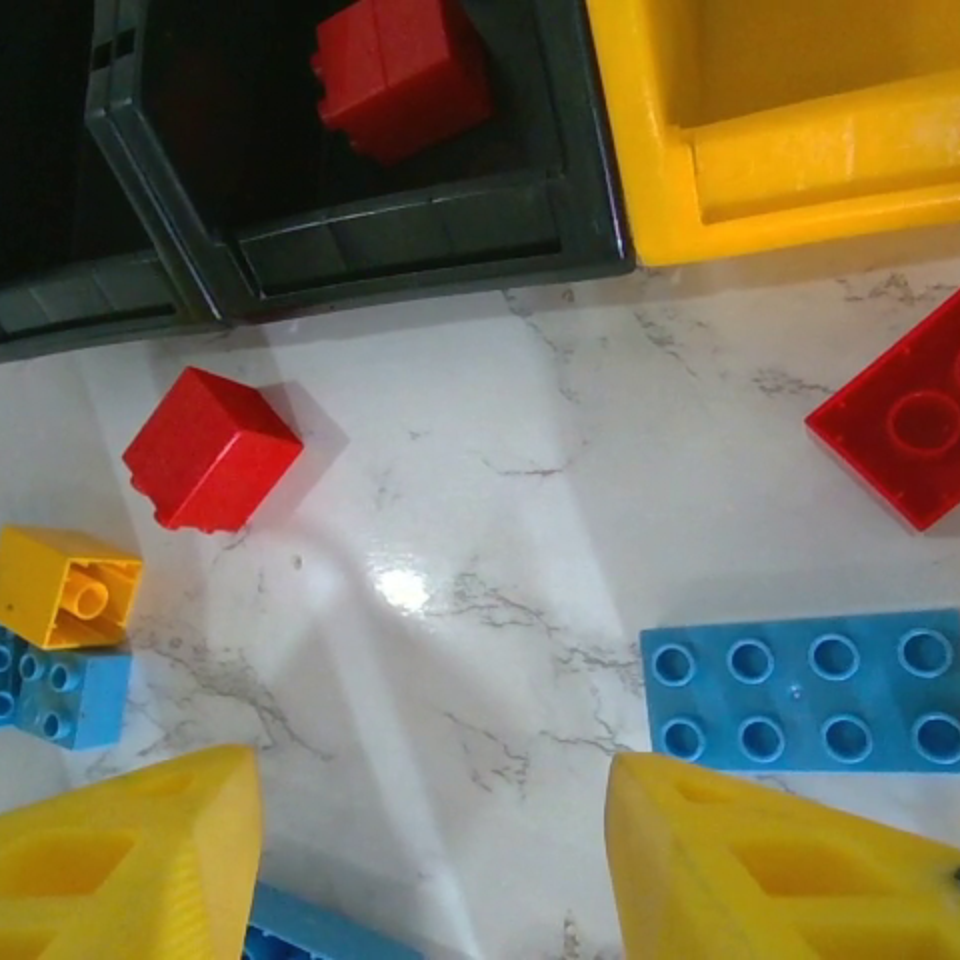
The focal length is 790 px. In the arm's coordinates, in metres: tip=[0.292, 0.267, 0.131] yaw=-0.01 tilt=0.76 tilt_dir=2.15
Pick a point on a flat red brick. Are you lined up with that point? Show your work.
Flat red brick: pixel (957, 391)
Spot straight below the gripper: (637, 714)
Error right in the picture ≈ 0.067 m
Error up in the picture ≈ 0.067 m
Picture right, in the arm's axes = (cos(yaw), sin(yaw)) = (cos(-0.01), sin(-0.01)) = (1.000, -0.010)
Picture up, in the arm's axes = (-sin(yaw), cos(yaw)) = (0.010, 1.000)
Move = error right × picture right + error up × picture up = 0.067 × (1.000, -0.010) + 0.067 × (0.010, 1.000) = (0.068, 0.066) m
Goal = tip + move = (0.292, 0.267) + (0.068, 0.066) = (0.360, 0.333) m
Distance to move = √(0.068² + 0.066²) = 0.095 m
Lined up (within 0.02 m)? 0.095 ≥ 0.02, so no
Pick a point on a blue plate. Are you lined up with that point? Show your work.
Blue plate: pixel (815, 691)
Spot straight below the gripper: (637, 714)
Error right in the picture ≈ 0.037 m
Error up in the picture ≈ 0.006 m
Picture right, in the arm's axes = (cos(yaw), sin(yaw)) = (cos(-0.01), sin(-0.01)) = (1.000, -0.010)
Picture up, in the arm's axes = (-sin(yaw), cos(yaw)) = (0.010, 1.000)
Move = error right × picture right + error up × picture up = 0.037 × (1.000, -0.010) + 0.006 × (0.010, 1.000) = (0.037, 0.006) m
Goal = tip + move = (0.292, 0.267) + (0.037, 0.006) = (0.329, 0.273) m
Distance to move = √(0.037² + 0.006²) = 0.037 m
Lined up (within 0.02 m)? 0.037 ≥ 0.02, so no
